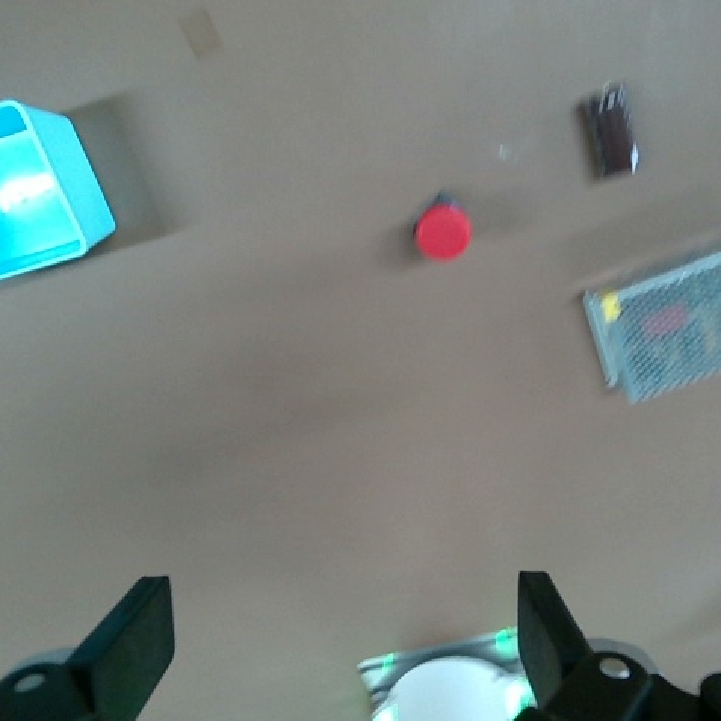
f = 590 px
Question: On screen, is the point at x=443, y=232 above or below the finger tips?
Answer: Above

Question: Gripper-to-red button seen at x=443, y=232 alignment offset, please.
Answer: Right by 5.1 centimetres and up by 13.5 centimetres

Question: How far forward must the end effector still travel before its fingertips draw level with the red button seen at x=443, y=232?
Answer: 26.1 centimetres

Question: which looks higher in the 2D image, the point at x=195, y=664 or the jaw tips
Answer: The jaw tips

